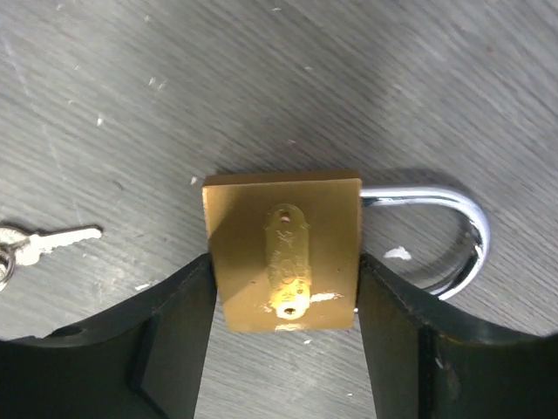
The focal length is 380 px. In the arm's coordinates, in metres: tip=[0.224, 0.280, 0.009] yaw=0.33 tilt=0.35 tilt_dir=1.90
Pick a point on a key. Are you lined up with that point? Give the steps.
Key: at (30, 246)
Where the gripper would land: (283, 260)
Gap right in the image: about -0.098 m
Gap up in the image: about 0.008 m
Image right, in the arm's axes = (cos(yaw), sin(yaw)) = (cos(0.33), sin(0.33)) = (0.946, 0.324)
Image up, in the arm's axes = (-sin(yaw), cos(yaw)) = (-0.324, 0.946)
Move = gap right * image right + gap up * image up = -0.098 * (0.946, 0.324) + 0.008 * (-0.324, 0.946) = (-0.095, -0.024) m
New position = tip + move = (0.224, 0.280) + (-0.095, -0.024) = (0.129, 0.256) m
Distance to move = sqrt((-0.095)^2 + (-0.024)^2) = 0.098 m
Lined up (within 0.02 m)? 0.098 >= 0.02, so no
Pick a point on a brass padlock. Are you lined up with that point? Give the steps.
Brass padlock: at (283, 217)
Where the gripper would land: (283, 260)
Gap right in the image: about 0.000 m
Gap up in the image: about 0.028 m
Image right, in the arm's axes = (cos(yaw), sin(yaw)) = (cos(0.33), sin(0.33)) = (0.946, 0.324)
Image up, in the arm's axes = (-sin(yaw), cos(yaw)) = (-0.324, 0.946)
Move = gap right * image right + gap up * image up = 0.000 * (0.946, 0.324) + 0.028 * (-0.324, 0.946) = (-0.009, 0.026) m
New position = tip + move = (0.224, 0.280) + (-0.009, 0.026) = (0.215, 0.306) m
Distance to move = sqrt((-0.009)^2 + 0.026^2) = 0.028 m
Lined up (within 0.02 m)? 0.028 >= 0.02, so no
